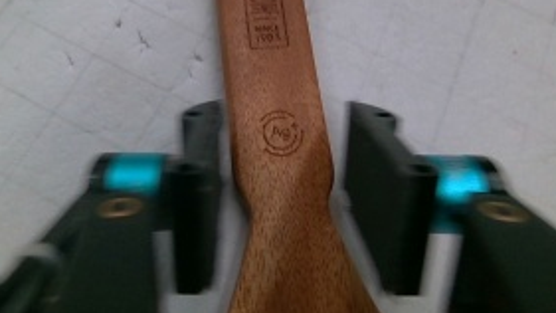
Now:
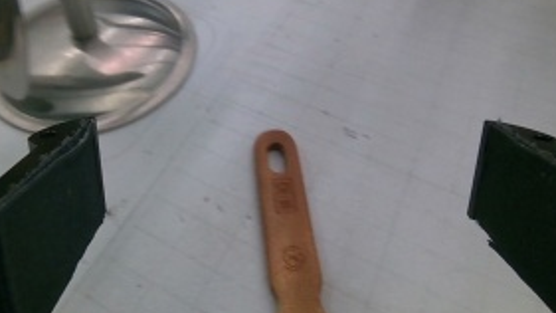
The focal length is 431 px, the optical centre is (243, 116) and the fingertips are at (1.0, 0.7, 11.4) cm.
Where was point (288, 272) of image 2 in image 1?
[270, 159]
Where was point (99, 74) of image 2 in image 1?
out of view
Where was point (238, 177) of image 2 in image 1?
out of view
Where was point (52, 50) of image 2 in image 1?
out of view
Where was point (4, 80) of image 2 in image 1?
out of view
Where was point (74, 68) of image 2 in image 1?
out of view
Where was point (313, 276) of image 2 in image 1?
[317, 166]
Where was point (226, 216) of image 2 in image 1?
[156, 55]
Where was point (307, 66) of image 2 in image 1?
out of view
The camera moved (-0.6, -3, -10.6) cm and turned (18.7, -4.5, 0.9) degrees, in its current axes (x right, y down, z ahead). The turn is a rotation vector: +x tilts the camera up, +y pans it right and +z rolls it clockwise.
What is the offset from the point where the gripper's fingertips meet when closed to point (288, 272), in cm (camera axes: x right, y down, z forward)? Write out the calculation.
In image 1: (270, 159)
Lens distortion: small
Without the rotation = (270, 159) rotated by (-18.7, 4.5, -0.9) degrees = (311, 312)
Parallax in y = 312 - 272 = 40 px
Pixels from centre = 312 - 116 = 196 px
Depth = (focal length * move down - pixels from centre * move ahead) / parallax = (431 * (-3) - 196 * (-10.6)) / 40 = (-1293 - (-2077.6)) / 40 = 784.6 / 40 = 19.6 cm
Right of the camera = (x - centre x) * depth / focal length = (288 - 243) * 19.6 / 431 = 2.0 cm
Down from the camera = (y - centre y) * depth / focal length = (272 - 116) * 19.6 / 431 = 7.1 cm
From the fingertips = (right, down, depth) - fingertips = (2.0, 7.1, 19.6) - (1.0, 0.7, 11.4) = (1.0, 6.4, 8.2) cm
Is that point where the fingertips would close? no
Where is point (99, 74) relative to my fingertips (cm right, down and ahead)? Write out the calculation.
In image 1: out of view, so can't triangulate
Depth ~ 28.4 cm
Right of the camera = (x - centre x) * depth / focal length = (99 - 243) * 28.4 / 431 = -9.5 cm
Down from the camera = (y - centre y) * depth / focal length = (74 - 116) * 28.4 / 431 = -2.8 cm
From the fingertips = (right, down, depth) - fingertips = (-9.5, -2.8, 28.4) - (1.0, 0.7, 11.4) = (-10.5, -3.5, 17.0) cm
Is that point where the fingertips would close? no
